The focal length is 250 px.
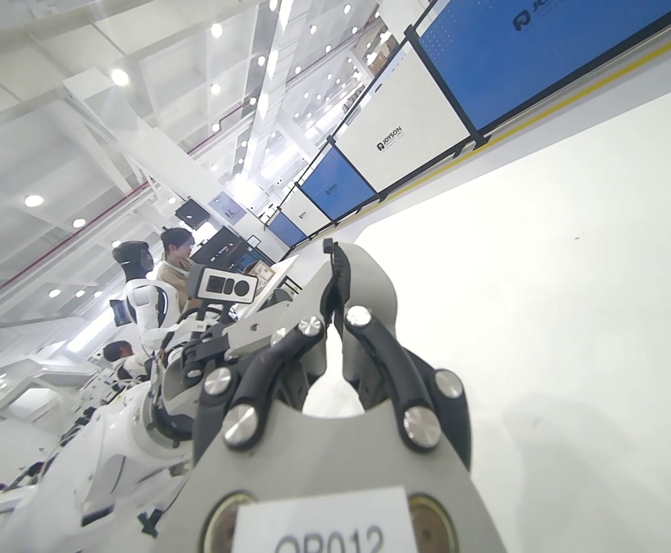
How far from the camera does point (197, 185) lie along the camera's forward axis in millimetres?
4789

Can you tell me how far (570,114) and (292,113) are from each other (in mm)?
6429

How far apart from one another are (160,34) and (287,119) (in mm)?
2845

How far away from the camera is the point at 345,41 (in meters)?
6.51

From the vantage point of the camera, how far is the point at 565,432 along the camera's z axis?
0.494 ft

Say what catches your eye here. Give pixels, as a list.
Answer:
- zip tie (328, 244)

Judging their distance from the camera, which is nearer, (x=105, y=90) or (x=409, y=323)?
(x=409, y=323)

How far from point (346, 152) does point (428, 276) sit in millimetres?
2991

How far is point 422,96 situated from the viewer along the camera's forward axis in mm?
2138

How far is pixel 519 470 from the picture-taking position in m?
0.15

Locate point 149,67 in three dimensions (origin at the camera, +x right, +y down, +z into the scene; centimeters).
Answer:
(-393.8, -406.5, 480.6)

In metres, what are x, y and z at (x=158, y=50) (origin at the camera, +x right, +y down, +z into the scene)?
(-3.641, -4.279, 4.662)

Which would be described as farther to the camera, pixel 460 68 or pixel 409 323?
pixel 460 68

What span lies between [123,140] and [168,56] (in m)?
2.29

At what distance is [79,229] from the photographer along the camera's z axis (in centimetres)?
570.8

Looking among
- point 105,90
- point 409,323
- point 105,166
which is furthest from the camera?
point 105,166

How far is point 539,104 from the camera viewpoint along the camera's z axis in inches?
72.41

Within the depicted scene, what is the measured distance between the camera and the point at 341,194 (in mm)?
3593
